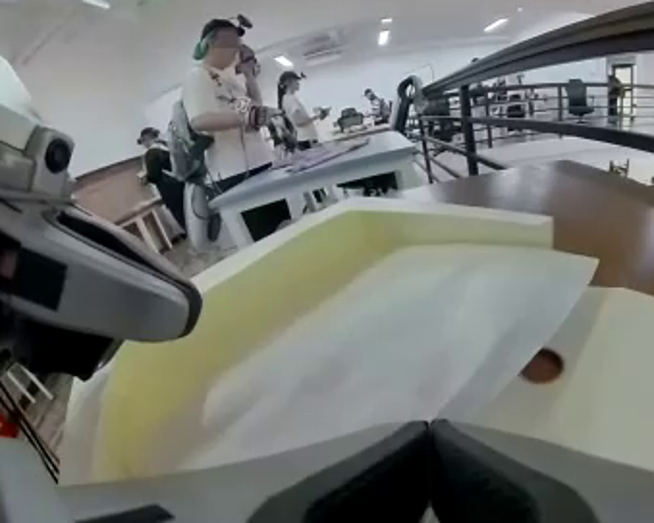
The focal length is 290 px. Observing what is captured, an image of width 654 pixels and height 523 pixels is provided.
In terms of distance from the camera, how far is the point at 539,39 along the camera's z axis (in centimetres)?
46.9

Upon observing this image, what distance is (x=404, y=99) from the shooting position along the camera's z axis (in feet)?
6.19

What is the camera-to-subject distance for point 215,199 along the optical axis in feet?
3.74

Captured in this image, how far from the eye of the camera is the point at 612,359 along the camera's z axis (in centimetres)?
9.9

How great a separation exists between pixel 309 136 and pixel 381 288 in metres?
3.08

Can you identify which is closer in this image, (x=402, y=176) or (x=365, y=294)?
(x=365, y=294)

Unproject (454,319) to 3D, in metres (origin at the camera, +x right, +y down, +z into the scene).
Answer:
(0.074, 0.035, 0.158)

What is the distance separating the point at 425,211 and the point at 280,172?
1052mm

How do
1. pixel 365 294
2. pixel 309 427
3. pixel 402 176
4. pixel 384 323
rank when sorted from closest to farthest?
1. pixel 309 427
2. pixel 384 323
3. pixel 365 294
4. pixel 402 176

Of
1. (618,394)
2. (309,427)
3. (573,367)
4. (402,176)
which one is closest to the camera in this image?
(618,394)

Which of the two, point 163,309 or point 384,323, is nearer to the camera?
point 163,309

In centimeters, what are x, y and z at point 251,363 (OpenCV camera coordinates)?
(-6.0, 7.6, 22.4)

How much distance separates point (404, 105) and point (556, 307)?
7.047 ft

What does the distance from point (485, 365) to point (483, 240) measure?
0.11 m

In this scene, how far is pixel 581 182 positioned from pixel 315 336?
1.452 feet

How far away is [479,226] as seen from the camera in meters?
0.19

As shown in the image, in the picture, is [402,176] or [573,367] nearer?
[573,367]

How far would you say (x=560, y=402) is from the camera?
0.323 feet

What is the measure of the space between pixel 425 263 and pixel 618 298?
0.15m

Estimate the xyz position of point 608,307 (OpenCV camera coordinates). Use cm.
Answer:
(17.4, 2.9, 12.5)

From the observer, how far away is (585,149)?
300.6 cm

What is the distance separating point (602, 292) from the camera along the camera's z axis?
137 millimetres

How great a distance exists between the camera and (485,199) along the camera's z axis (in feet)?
1.22
